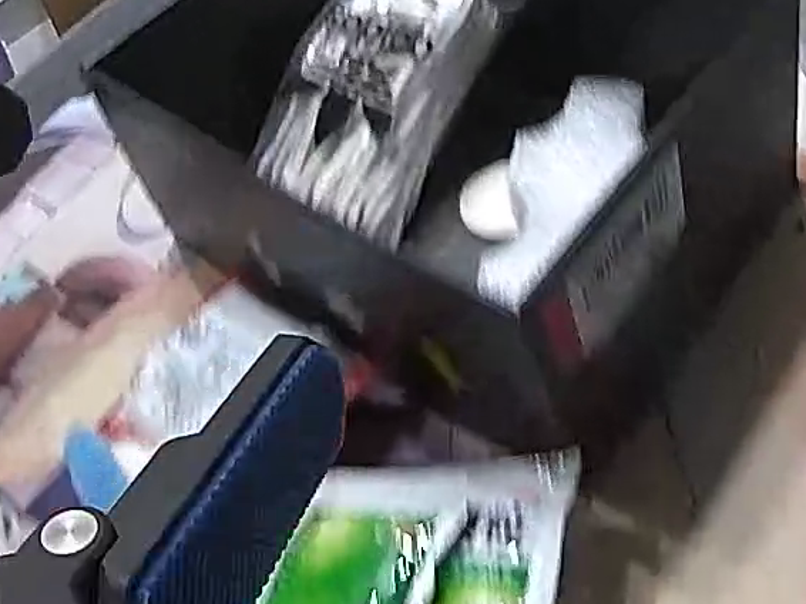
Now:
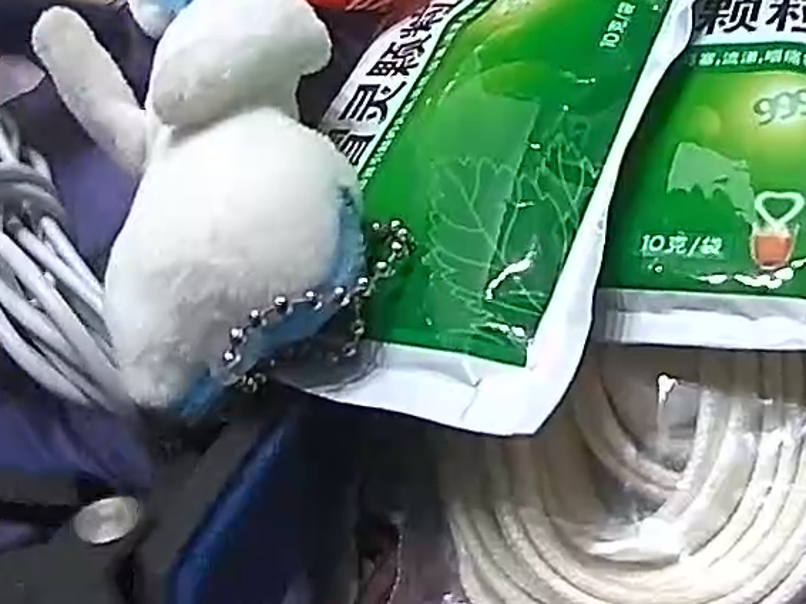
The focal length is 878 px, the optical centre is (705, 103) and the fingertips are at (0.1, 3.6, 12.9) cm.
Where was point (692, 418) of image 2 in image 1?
out of view
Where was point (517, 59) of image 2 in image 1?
[329, 589]
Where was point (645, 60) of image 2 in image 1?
[398, 581]
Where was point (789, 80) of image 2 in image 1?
[495, 582]
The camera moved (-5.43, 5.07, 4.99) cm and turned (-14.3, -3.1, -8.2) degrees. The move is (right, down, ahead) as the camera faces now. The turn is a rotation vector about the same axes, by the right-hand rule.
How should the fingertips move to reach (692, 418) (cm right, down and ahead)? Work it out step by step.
Match in image 1: out of view, so can't triangulate
Estimated depth ≈ 9.8 cm
Right of the camera ≈ -0.1 cm
Down from the camera ≈ 3.7 cm
From the fingertips = (right, down, depth) - fingertips = (-0.1, 3.7, 9.8) - (0.1, 3.6, 12.9) = (-0.2, 0.1, -3.1) cm
Is that point where the fingertips would close? maybe
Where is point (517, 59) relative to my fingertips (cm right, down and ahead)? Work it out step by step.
Match in image 1: (329, 589)
Lens distortion: too large to triangulate
Estimated depth ≈ 11.8 cm
Right of the camera = (x - centre x) × depth / focal length = (517 - 705) × 11.8 / 878 = -2.5 cm
Down from the camera = (y - centre y) × depth / focal length = (59 - 103) × 11.8 / 878 = -0.6 cm
From the fingertips = (right, down, depth) - fingertips = (-2.5, -0.6, 11.8) - (0.1, 3.6, 12.9) = (-2.6, -4.2, -1.1) cm
Is that point where the fingertips would close? no
